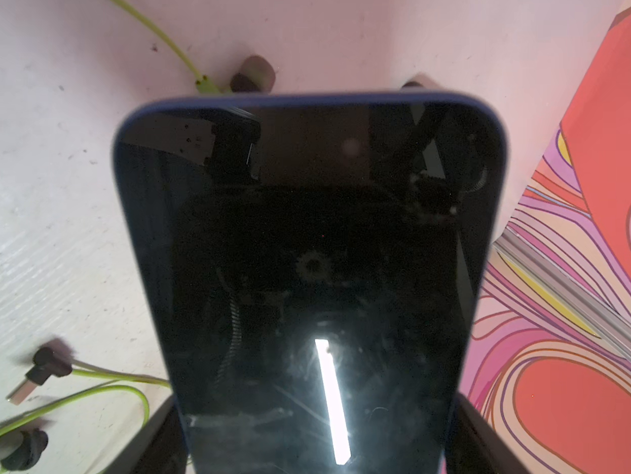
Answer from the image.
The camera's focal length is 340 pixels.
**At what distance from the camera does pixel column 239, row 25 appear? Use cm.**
10.3 centimetres

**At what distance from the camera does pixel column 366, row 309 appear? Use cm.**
7.9 centimetres

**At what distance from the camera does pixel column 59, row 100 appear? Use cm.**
8.7 centimetres

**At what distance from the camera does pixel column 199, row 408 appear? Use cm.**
9.2 centimetres

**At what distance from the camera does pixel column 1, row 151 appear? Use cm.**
8.7 centimetres

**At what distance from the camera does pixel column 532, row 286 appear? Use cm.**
66.5 centimetres

